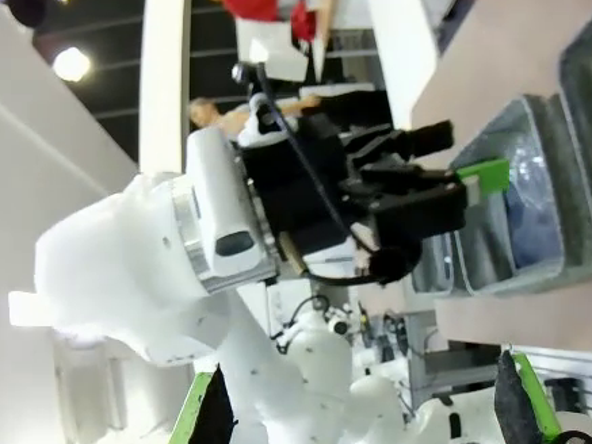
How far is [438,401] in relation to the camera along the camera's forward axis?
0.972 metres

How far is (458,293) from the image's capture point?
860 mm

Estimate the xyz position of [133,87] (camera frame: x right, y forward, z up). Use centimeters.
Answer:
(-196.2, 561.1, 162.0)

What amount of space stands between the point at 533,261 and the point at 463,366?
150.8cm

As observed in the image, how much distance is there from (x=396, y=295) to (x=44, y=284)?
1879mm

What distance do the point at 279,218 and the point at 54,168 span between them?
10.107ft

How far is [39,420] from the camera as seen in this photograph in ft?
7.198

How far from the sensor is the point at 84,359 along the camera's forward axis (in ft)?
9.623

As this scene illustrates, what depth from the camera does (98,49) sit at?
5.427 metres

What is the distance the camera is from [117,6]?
5.324 m

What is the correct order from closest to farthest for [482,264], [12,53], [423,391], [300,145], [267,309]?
[300,145] < [482,264] < [423,391] < [12,53] < [267,309]

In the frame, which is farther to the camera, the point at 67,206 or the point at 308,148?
the point at 67,206

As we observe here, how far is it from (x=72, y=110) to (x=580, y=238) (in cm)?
348.0

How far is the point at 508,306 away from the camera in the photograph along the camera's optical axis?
779 millimetres

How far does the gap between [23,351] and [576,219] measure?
253.0cm

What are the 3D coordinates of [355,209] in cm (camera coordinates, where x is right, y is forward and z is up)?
(3.8, 31.5, 0.8)

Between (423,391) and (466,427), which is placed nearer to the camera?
(466,427)

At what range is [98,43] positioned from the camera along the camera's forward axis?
17.731ft

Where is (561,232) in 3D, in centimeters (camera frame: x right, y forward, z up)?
(28.5, 48.2, -0.9)

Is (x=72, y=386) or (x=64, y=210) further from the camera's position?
(x=64, y=210)

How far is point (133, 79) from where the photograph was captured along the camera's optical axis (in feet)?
18.348

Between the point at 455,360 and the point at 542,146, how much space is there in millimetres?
1792

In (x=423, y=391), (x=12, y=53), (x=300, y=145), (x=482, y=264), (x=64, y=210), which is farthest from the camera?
(x=64, y=210)
